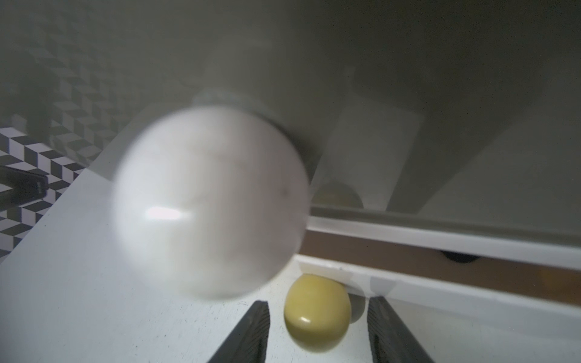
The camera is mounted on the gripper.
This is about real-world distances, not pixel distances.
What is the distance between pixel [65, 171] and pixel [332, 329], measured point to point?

63.1 cm

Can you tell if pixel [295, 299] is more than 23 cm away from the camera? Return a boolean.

false

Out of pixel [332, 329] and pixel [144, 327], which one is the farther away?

pixel [144, 327]

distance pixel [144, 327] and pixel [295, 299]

22.9 cm

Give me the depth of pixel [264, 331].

8.6 cm

